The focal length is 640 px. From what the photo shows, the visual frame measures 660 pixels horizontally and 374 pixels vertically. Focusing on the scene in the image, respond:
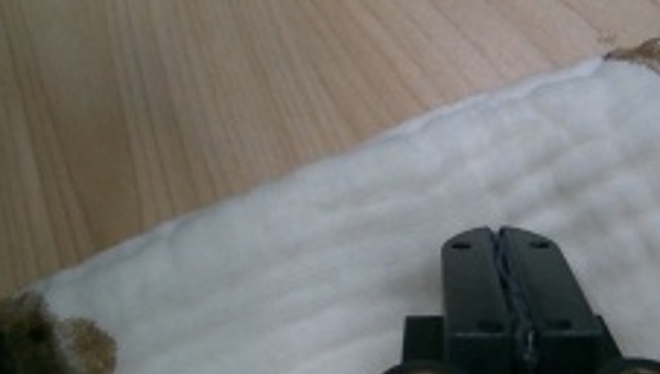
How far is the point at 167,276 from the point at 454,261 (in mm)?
44

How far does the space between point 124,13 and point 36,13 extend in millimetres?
23

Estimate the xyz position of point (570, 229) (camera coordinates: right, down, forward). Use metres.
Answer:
(0.037, 0.006, 0.092)

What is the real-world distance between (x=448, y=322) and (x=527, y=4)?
0.324ft

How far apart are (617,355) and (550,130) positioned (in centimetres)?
4.3

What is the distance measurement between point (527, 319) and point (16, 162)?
12.2 centimetres

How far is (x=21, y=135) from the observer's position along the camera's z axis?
0.509ft

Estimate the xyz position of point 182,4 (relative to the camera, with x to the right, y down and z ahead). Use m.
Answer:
(-0.035, -0.044, 0.166)

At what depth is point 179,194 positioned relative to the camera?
0.452 ft

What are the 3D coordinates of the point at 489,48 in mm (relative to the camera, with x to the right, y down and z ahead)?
(36, -31, 141)

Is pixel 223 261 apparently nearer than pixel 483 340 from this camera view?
No

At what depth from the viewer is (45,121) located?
0.512 feet

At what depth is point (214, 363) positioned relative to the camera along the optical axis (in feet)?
0.309

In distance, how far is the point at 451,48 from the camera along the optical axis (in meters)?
0.143

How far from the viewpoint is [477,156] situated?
100mm

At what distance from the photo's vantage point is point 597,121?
10.1cm

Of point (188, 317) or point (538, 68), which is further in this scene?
point (538, 68)

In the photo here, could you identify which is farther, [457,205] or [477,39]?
[477,39]

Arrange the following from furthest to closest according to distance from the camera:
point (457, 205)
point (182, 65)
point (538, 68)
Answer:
point (182, 65) > point (538, 68) > point (457, 205)

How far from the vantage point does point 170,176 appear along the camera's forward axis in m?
0.141

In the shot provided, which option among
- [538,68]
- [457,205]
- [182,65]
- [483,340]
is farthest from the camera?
[182,65]

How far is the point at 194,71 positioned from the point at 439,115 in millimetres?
63

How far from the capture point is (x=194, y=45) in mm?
159
